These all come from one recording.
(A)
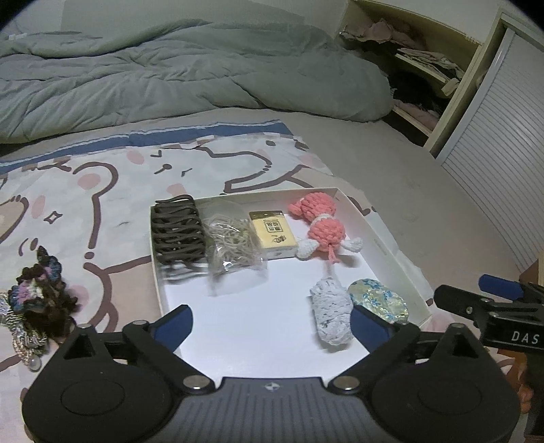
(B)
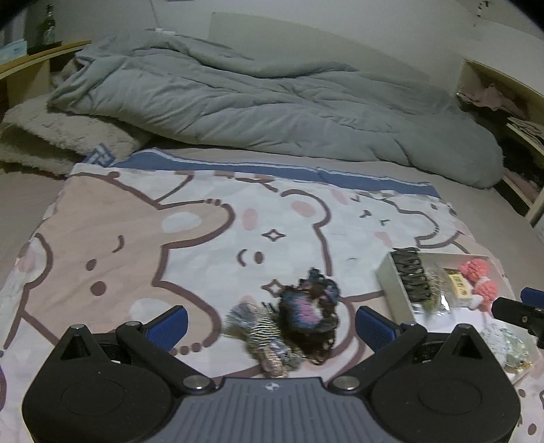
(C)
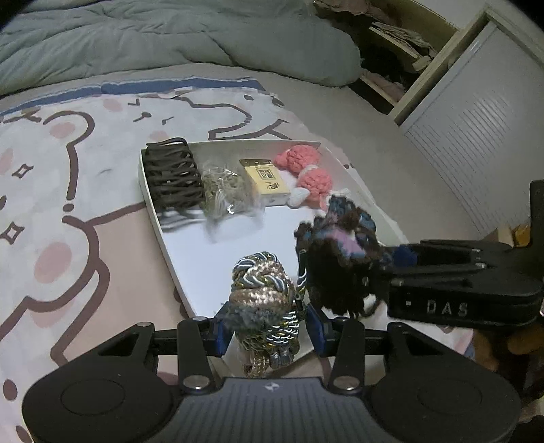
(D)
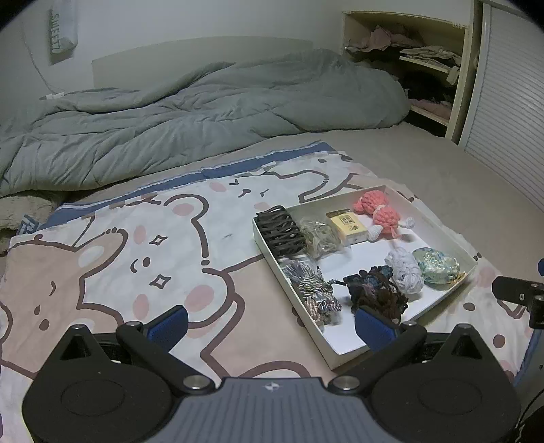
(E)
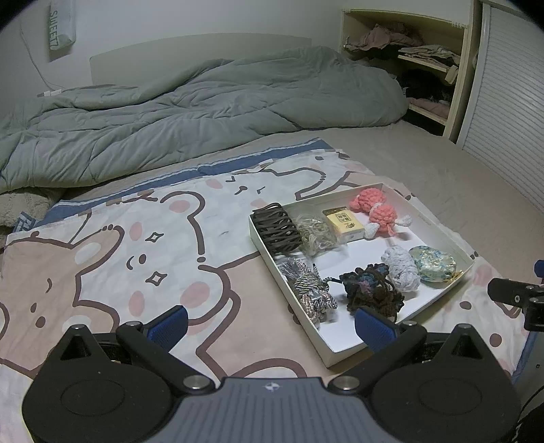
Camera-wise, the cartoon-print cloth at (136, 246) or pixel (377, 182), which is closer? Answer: the cartoon-print cloth at (136, 246)
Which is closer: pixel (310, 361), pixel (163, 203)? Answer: pixel (310, 361)
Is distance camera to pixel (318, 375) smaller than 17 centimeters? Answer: no
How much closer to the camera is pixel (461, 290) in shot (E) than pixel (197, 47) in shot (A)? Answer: 30.7 centimeters
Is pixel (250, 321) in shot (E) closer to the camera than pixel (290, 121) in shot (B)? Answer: yes
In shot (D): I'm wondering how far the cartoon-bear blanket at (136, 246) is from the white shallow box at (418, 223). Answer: 55.7 centimeters
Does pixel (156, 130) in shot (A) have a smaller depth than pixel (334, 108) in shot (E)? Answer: yes
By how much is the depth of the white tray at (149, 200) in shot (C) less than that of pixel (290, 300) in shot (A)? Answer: 9.4 centimeters
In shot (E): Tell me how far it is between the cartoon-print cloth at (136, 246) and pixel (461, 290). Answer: 59.6 centimeters
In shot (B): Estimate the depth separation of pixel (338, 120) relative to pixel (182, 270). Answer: 34.4 centimeters
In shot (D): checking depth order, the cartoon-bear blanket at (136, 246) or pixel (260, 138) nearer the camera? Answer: the cartoon-bear blanket at (136, 246)
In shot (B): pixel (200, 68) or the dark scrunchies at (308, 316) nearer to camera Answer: the dark scrunchies at (308, 316)
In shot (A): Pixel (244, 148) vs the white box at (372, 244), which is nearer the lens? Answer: the white box at (372, 244)
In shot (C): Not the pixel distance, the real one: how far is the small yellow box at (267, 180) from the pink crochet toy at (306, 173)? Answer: 6.2 centimeters
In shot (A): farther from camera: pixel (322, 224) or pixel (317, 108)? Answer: pixel (317, 108)
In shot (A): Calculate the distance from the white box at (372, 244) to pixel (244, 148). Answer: 33.1 centimeters
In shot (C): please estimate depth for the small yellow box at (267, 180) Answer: 33.9 centimeters
